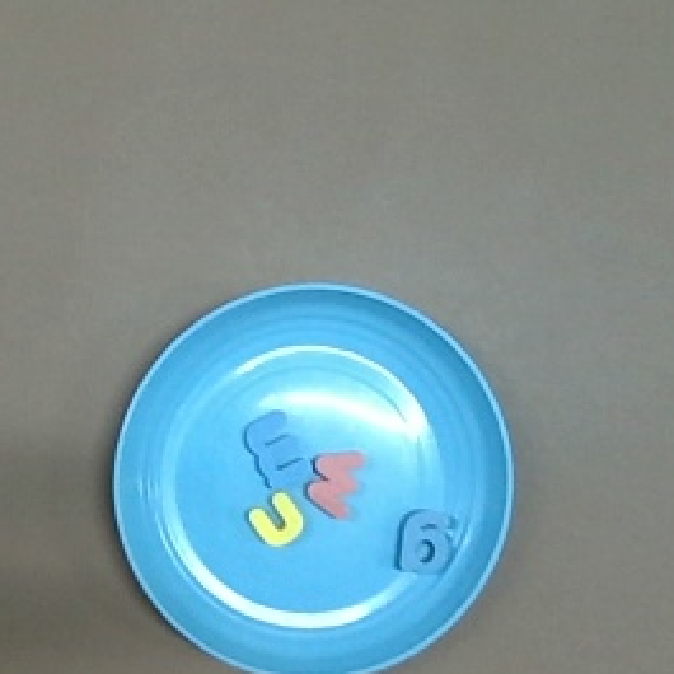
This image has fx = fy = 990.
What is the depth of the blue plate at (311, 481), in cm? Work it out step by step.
True span ≈ 19.6 cm
Edges: (115, 483), (512, 483)
Span in the image = 512 − 115 = 397 px
Distance = focal length × true span / span in the image = 990 × 19.6 / 397 = 48.9 cm
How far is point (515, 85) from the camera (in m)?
0.493
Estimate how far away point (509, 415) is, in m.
0.507
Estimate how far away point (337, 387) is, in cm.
49.9
